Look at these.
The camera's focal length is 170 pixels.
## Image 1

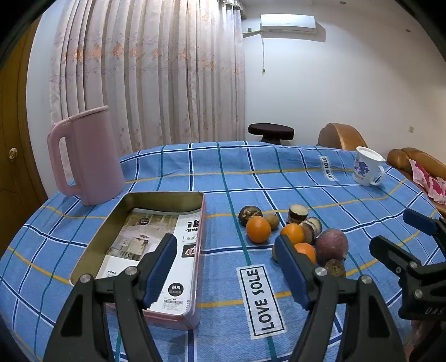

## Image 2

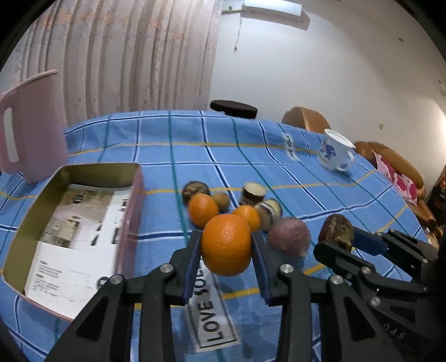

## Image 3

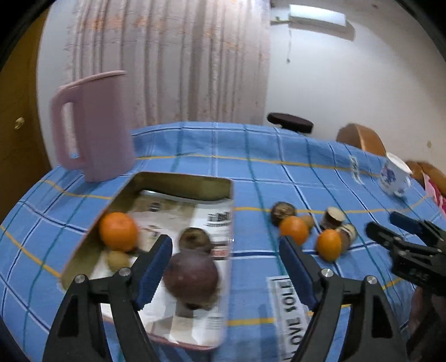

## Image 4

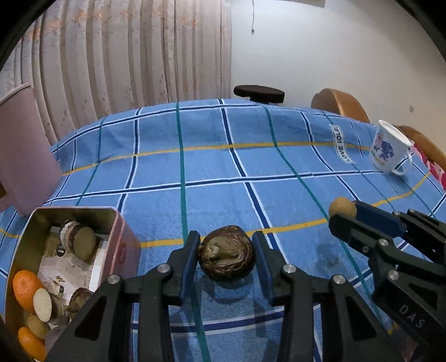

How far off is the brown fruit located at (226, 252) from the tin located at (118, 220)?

0.084 m.

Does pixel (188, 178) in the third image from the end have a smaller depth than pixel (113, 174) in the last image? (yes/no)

No.

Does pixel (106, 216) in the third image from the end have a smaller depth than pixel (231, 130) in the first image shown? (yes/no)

Yes.

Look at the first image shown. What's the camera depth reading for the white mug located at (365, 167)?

0.363 m.

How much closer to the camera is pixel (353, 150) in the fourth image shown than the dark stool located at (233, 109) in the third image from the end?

1.602 m.

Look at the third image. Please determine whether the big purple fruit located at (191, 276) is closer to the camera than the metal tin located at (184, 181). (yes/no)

Yes.

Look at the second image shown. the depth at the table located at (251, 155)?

0.374 m.

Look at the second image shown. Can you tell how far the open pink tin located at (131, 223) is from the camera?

0.149 m.

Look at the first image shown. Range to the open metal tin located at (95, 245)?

0.174 m.

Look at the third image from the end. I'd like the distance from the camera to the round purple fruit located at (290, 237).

0.160 m.

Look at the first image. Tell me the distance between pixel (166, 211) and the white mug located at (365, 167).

0.521 m.

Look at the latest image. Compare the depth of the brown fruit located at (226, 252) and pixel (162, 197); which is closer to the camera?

The brown fruit located at (226, 252).

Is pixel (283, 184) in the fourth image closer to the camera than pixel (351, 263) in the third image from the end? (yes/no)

No.

